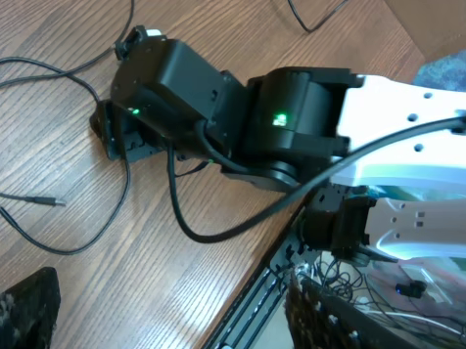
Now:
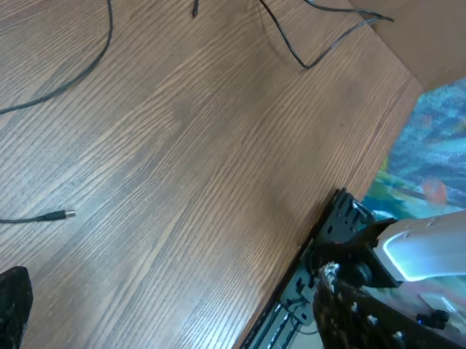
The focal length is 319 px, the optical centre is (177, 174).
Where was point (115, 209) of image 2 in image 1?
[105, 171]
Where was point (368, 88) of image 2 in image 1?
[370, 56]
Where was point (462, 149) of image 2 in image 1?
hidden
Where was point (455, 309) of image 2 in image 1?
[433, 280]
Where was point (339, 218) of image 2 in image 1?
[332, 188]
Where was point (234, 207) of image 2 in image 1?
hidden
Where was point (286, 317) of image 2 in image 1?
[274, 282]
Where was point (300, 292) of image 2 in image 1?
[289, 259]
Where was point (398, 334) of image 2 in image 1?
on the gripper
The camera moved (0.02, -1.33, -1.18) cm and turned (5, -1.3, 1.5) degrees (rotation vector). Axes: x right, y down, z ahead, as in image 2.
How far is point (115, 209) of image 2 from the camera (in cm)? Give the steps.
Same point in image 1: (105, 171)
Lens distortion: small
Corrected for the turn = (105, 171) rotated by (-5, 1.3, -1.5) degrees = (113, 201)
Disparity in y = 201 − 209 = -8 px, too small to triangulate
Depth ≈ 45.7 cm
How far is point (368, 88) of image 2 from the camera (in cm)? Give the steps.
Same point in image 1: (370, 56)
Lens distortion: small
Corrected for the turn = (370, 56) rotated by (-5, 1.3, -1.5) degrees = (372, 80)
Disparity in y = 80 − 88 = -8 px, too small to triangulate
Depth ≈ 69.3 cm
